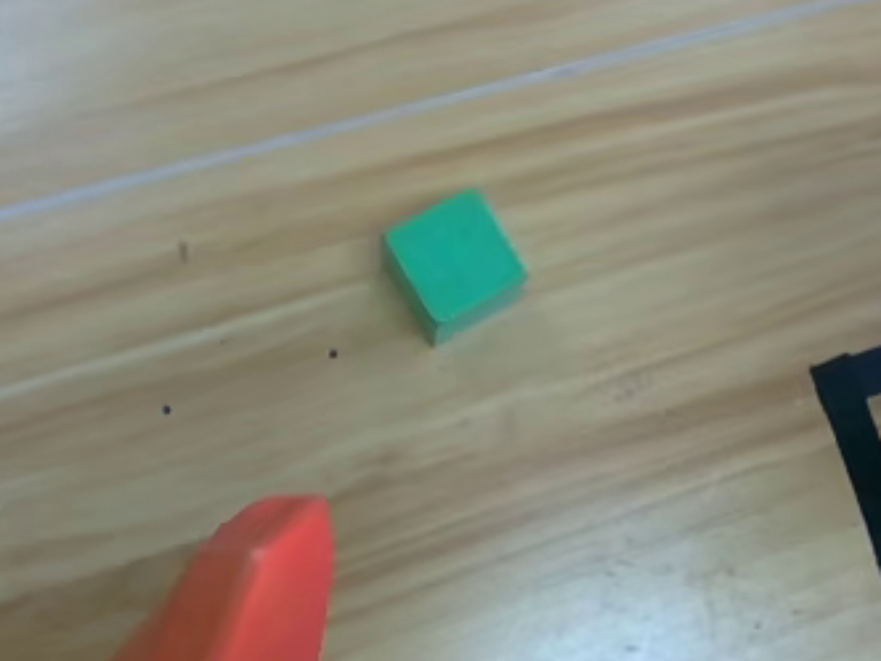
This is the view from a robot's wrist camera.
<question>Could you tell me the width of the green cube in cm? Round it. Number only.</question>
<answer>4</answer>
